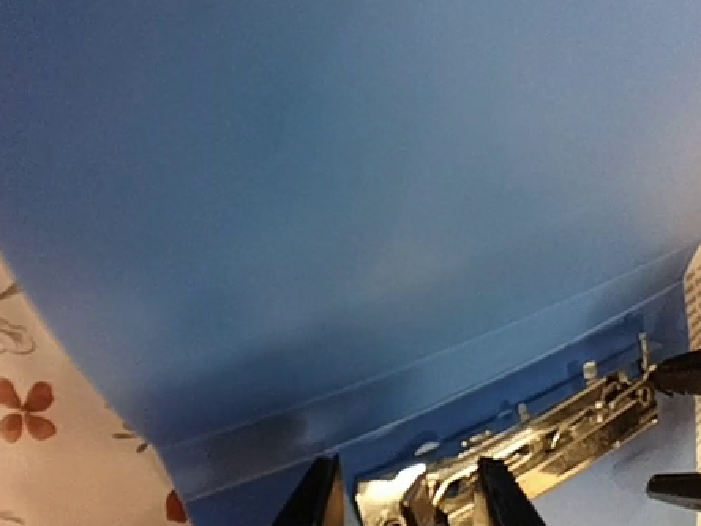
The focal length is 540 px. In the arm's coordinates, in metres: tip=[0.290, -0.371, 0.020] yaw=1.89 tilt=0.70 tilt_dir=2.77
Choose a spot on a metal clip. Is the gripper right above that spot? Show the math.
Metal clip: at (417, 507)
Going straight down, the gripper lands at: (369, 449)
Offset right in the image: about 0.010 m
Offset up in the image: about -0.016 m
Image right, in the arm's axes = (cos(yaw), sin(yaw)) = (cos(1.89), sin(1.89)) = (-0.314, 0.949)
Image up, in the arm's axes = (-sin(yaw), cos(yaw)) = (-0.949, -0.314)
Move = offset right * image right + offset up * image up = 0.010 * (-0.314, 0.949) + (-0.016) * (-0.949, -0.314) = (0.012, 0.015) m
Target = tip + move = (0.290, -0.371) + (0.012, 0.015) = (0.302, -0.356) m
Length of the move = sqrt(0.012^2 + 0.015^2) = 0.019 m
Lined up (within 0.02 m)? 0.019 < 0.02, so yes
